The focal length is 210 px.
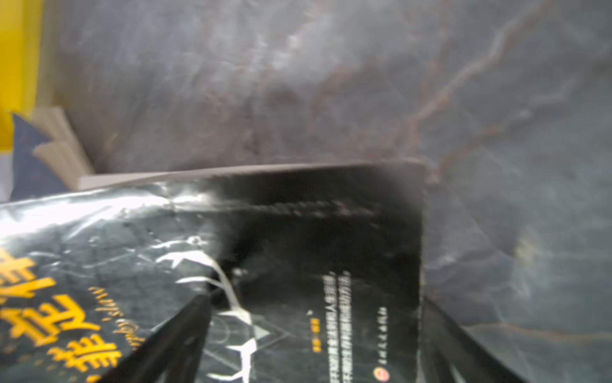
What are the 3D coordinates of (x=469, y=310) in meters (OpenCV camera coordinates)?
(0.065, 0.048, 0.087)

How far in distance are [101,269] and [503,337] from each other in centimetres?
17.5

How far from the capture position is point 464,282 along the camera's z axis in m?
0.086

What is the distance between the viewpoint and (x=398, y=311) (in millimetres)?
83

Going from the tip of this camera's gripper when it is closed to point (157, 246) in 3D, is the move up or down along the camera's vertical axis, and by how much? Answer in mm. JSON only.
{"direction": "up", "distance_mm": 25}

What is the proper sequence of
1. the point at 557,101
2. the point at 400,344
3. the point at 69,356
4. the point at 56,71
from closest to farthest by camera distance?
the point at 557,101 < the point at 400,344 < the point at 69,356 < the point at 56,71

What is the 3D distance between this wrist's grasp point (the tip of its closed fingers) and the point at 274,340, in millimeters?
21

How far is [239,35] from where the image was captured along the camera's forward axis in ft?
0.364

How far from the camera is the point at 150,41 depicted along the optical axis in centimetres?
14.4

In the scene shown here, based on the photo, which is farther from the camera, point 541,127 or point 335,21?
point 335,21

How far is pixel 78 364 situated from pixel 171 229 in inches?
4.58

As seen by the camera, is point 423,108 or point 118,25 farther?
point 118,25

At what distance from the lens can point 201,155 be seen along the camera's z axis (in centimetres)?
14.4

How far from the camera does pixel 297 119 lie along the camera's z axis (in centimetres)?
10.6

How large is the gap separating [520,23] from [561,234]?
64 mm

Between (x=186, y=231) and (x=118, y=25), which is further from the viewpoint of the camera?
(x=118, y=25)

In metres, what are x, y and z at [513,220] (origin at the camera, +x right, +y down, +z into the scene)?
(0.072, 0.012, 0.075)

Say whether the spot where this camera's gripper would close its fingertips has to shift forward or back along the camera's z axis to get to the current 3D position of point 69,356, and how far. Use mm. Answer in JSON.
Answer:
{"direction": "forward", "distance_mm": 29}

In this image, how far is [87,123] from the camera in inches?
8.40

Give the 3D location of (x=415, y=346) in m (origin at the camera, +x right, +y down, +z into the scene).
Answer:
(0.043, 0.061, 0.086)

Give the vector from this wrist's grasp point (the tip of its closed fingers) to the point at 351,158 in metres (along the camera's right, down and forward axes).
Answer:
(0.020, -0.061, 0.003)

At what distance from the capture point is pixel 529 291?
7.7cm

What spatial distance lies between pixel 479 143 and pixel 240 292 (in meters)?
0.107

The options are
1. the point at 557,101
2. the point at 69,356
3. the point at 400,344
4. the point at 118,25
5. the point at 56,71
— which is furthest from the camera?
the point at 56,71

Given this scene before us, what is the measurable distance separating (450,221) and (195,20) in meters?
0.162

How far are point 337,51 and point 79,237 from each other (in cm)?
13.8

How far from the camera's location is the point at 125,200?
0.088m
